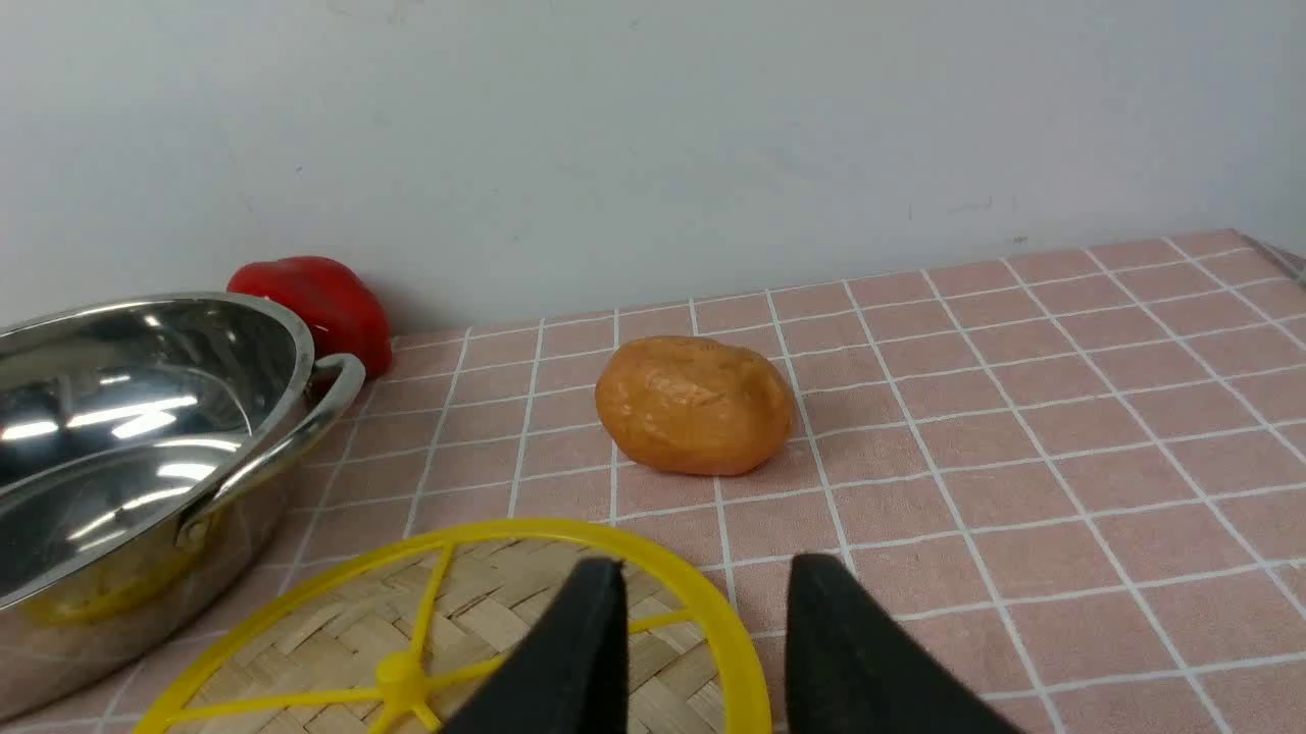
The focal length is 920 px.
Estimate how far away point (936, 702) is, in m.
0.08
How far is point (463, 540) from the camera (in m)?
0.40
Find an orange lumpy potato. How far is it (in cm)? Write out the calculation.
Location: (694, 406)
Edge pixels: (595, 395), (796, 416)
Size in pixels = √((796 - 595)² + (416 - 395)²) = 202 px
Actual size ≈ 9.4 cm
Depth = focal length · actual size / size in pixels = 920 · 9.4 / 202 = 42.8 cm
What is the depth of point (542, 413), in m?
0.51
